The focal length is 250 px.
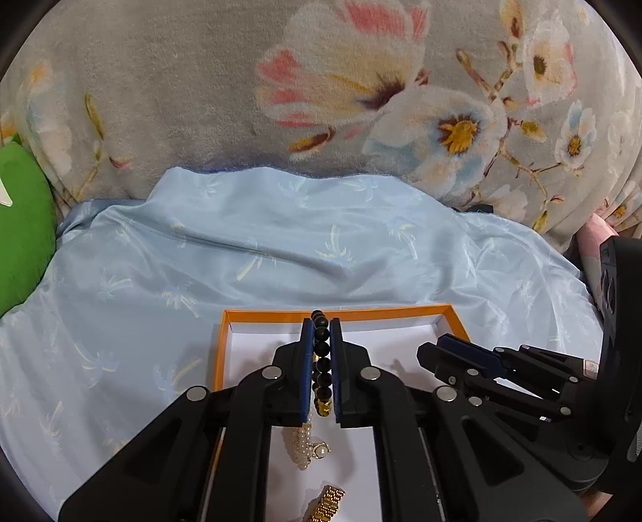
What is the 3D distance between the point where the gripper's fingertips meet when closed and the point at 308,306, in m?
0.102

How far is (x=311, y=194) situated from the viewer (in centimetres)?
26.9

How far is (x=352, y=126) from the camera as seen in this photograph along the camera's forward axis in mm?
258

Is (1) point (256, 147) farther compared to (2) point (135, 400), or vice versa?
(1) point (256, 147)

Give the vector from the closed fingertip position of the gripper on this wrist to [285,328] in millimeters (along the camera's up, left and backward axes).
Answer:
(-20, 28, -65)

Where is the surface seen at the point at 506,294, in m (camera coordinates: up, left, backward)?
(-0.045, -0.247, -0.259)

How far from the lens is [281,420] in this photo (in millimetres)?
64

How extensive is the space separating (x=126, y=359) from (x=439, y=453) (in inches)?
8.62

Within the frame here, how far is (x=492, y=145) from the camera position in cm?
27.6

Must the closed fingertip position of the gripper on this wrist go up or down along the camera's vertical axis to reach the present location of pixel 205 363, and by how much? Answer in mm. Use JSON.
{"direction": "down", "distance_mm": 47}

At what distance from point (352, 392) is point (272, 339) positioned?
13.4 centimetres

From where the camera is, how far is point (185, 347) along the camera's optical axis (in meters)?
0.174

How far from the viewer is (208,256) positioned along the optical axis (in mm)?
236

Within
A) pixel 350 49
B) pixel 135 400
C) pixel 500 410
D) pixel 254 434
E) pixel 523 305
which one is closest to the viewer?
pixel 254 434

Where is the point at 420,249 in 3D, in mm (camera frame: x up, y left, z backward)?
(13, -116, -272)

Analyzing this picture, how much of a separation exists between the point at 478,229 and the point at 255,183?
1.092 ft

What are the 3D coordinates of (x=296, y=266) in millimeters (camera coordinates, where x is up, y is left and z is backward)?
(-6, 24, -243)

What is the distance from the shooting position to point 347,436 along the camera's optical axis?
143mm

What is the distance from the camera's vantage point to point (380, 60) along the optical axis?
0.190 m

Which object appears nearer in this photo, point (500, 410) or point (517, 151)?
point (500, 410)

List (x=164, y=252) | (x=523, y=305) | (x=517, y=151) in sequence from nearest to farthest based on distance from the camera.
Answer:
(x=164, y=252)
(x=523, y=305)
(x=517, y=151)

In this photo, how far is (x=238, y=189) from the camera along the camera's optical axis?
0.847 feet

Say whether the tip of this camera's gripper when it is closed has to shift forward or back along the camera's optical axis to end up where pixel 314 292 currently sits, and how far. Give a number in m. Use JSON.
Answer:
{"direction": "forward", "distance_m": 0.105}

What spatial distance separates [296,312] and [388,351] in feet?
0.292

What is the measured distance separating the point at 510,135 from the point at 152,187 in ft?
1.716

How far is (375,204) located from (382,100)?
12.6cm

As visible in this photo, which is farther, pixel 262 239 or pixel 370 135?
pixel 370 135
